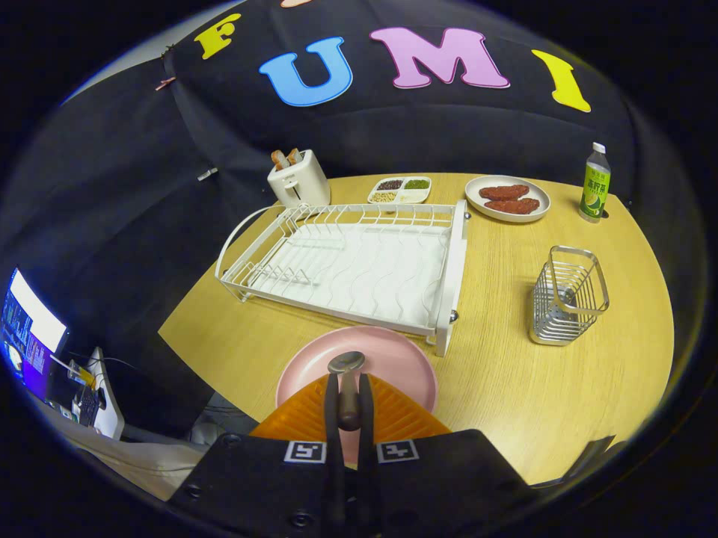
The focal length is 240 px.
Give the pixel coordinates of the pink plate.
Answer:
[383,359]

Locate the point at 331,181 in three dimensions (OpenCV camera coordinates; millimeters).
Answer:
(-94, -354, 813)

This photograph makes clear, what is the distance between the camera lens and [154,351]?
0.709 m

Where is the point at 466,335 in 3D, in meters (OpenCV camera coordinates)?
(0.136, 0.095, 0.277)

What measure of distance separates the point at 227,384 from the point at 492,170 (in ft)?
2.914

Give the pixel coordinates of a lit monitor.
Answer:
(27, 332)

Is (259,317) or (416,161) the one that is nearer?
(259,317)

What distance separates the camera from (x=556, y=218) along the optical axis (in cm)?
38.3

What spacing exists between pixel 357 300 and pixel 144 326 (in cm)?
94.0

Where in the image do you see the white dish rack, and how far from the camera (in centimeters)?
(351, 265), 42.7 centimeters

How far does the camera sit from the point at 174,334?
43.2cm

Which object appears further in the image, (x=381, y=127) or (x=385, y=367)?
(x=381, y=127)

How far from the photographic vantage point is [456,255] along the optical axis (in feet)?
0.738

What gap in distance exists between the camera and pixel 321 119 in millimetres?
662

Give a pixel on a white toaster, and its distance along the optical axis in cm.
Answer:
(298, 180), 54.8 cm

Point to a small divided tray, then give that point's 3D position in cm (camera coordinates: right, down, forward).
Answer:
[400, 190], at (10.6, -22.9, 58.6)

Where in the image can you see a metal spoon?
(346, 365)

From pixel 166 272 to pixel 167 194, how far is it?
355 mm

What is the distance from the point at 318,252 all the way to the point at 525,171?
2.224ft

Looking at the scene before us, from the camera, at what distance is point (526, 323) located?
10.18 inches

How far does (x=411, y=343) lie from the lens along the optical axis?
26.7cm

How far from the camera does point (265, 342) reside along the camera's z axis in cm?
35.5

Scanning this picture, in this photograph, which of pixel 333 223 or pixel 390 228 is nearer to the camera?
pixel 390 228
